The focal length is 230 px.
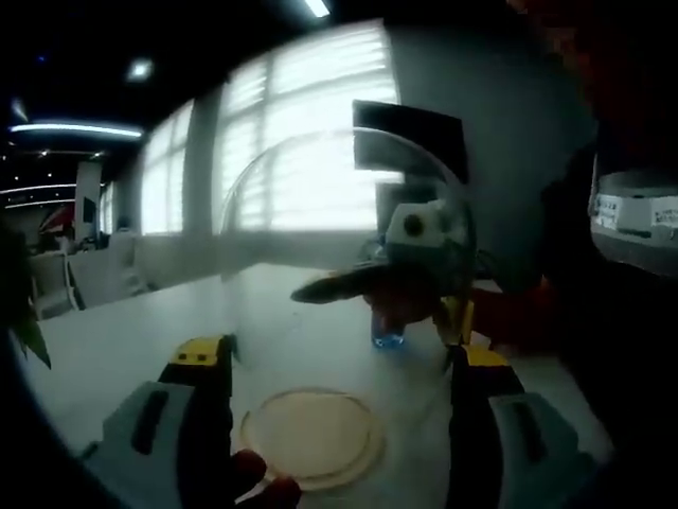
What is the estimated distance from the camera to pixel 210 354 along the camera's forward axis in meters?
0.079

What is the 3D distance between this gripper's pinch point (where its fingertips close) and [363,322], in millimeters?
410

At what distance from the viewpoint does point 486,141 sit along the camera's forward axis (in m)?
1.062

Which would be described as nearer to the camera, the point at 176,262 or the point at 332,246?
the point at 332,246

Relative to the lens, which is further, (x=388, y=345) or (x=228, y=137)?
(x=228, y=137)

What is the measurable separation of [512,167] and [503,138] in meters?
0.193

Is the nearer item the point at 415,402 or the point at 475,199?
the point at 415,402

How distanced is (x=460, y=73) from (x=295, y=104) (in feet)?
4.439

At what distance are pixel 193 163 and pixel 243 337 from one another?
8.291 feet

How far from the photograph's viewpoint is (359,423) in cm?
19.7

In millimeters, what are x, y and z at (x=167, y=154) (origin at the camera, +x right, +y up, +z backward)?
(-2539, 1334, -2270)

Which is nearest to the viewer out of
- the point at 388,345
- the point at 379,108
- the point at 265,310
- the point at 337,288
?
the point at 337,288

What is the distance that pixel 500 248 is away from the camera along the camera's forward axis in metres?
1.097

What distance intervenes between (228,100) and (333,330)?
2.615m

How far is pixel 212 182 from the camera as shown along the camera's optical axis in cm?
194.0

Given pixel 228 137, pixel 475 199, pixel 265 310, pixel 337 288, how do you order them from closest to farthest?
pixel 337 288 < pixel 265 310 < pixel 475 199 < pixel 228 137

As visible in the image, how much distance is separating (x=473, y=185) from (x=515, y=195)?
0.959 feet

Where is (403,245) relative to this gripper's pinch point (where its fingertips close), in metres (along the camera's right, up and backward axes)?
(0.073, 0.052, -0.136)

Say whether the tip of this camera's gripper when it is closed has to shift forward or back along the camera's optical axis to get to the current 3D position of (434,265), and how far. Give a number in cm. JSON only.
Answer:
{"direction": "forward", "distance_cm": 12.0}

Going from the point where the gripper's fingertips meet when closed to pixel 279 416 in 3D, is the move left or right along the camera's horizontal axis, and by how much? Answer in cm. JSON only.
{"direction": "left", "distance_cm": 7.4}

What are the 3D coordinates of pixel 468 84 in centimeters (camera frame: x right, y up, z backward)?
(85.0, 110.8, -104.4)

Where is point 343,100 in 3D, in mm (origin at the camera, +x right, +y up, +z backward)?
(-3, 1132, -1465)

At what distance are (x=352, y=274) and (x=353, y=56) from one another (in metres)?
1.998

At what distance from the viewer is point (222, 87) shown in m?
1.882

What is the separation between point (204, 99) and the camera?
1990 millimetres

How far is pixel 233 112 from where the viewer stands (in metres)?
1.832

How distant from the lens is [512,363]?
26.2cm
